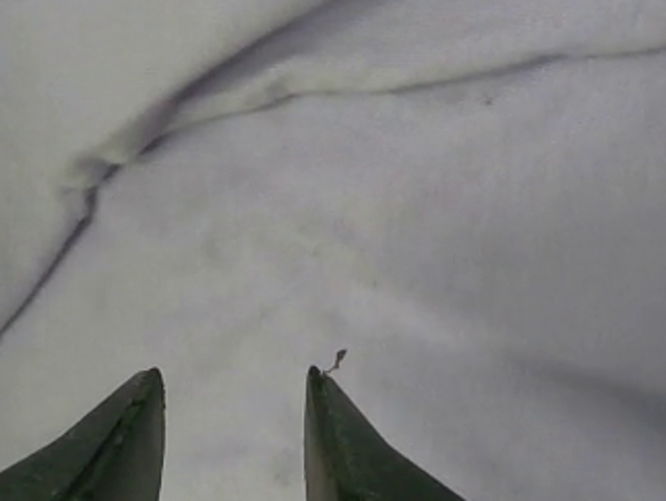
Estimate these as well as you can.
<question>Quick one: depth of the cloth at (516, 212) in centimeters? Reply in plain English. Write 'skip' for anything that's not in the picture.</question>
<answer>Looks like 16.1 centimetres.</answer>
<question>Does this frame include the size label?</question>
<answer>No.</answer>
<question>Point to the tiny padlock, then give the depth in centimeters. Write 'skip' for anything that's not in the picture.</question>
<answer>skip</answer>
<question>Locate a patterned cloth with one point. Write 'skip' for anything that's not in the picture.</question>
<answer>skip</answer>
